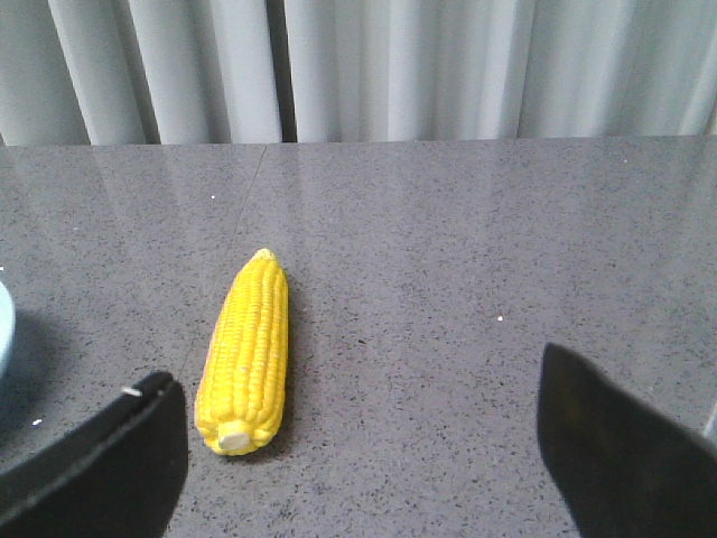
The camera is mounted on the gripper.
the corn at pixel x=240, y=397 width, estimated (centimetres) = 5
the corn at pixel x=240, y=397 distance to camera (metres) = 0.30
